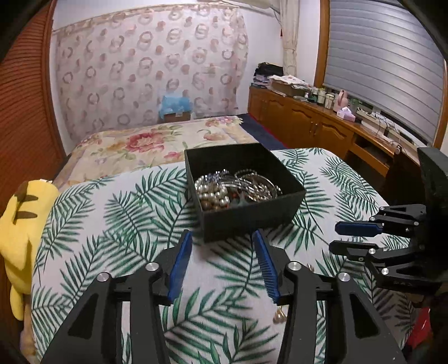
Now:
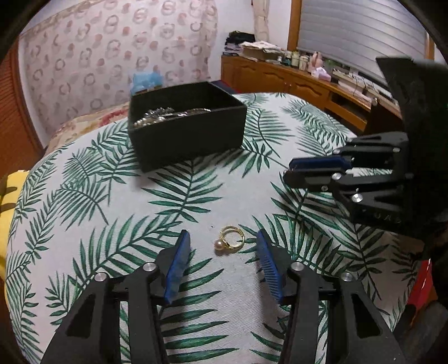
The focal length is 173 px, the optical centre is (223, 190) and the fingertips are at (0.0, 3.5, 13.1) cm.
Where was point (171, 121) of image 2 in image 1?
[244, 207]
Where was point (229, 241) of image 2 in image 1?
[284, 312]
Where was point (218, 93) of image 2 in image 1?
[274, 162]
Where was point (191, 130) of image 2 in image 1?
[258, 213]
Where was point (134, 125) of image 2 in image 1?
[195, 190]
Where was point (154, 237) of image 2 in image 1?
[223, 309]
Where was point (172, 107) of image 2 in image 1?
[228, 169]
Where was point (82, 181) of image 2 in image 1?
[132, 237]
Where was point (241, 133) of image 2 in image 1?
[296, 212]
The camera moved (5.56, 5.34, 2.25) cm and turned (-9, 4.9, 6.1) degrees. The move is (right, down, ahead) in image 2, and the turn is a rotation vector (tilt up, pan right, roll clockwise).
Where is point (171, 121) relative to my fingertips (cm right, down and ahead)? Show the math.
In image 1: (244, 207)
Lens distortion: too large to triangulate
Depth ≈ 14.8 cm
Right of the camera ≈ -4.9 cm
Down from the camera ≈ -6.5 cm
Offset = (right, down, depth) − fingertips = (-4.9, -6.5, 14.8) − (0.0, 3.5, 13.1) = (-4.9, -10.0, 1.7) cm
Between the fingers? no
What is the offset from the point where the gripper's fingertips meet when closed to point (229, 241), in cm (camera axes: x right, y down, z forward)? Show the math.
In image 1: (284, 312)
Lens distortion: too large to triangulate
Depth ≈ 13.4 cm
Right of the camera ≈ 0.4 cm
Down from the camera ≈ 4.1 cm
Offset = (right, down, depth) − fingertips = (0.4, 4.1, 13.4) − (0.0, 3.5, 13.1) = (0.4, 0.6, 0.3) cm
Between the fingers? yes
